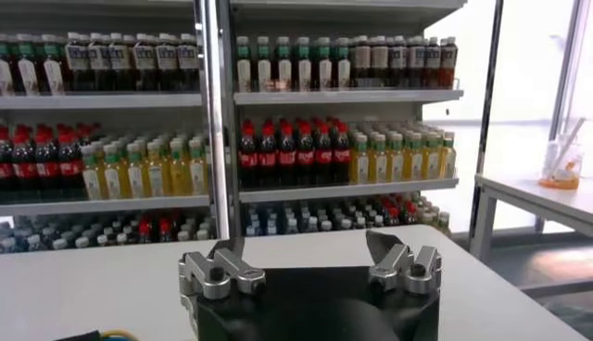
1. I'd like the distance from the camera to pixel (82, 18). I need it in m.
1.208
2. What's the camera depth reading for pixel (283, 224) (m)?
1.247
3. Could you estimate how far pixel (394, 185) is from the camera (m)?
1.198
4. Tell me the distance between pixel (82, 18) and pixel (394, 185). I need it in m.
1.394
5. Straight-line distance, pixel (283, 224) to pixel (407, 231) (m)?
0.669
6. What is the distance between the camera and pixel (407, 231) (m)?
0.652
7. please estimate depth for pixel (175, 79)
I need it in m.
1.082
